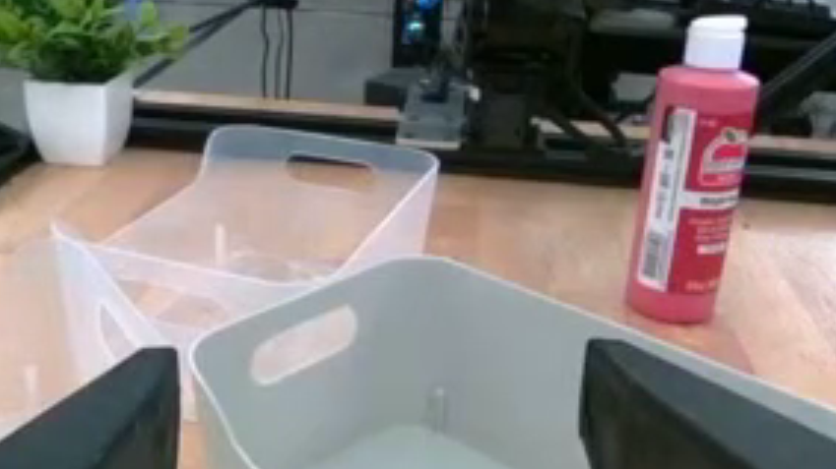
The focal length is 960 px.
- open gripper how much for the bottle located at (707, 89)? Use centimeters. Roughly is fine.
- 4 centimeters
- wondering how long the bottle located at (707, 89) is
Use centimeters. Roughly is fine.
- 16 centimeters
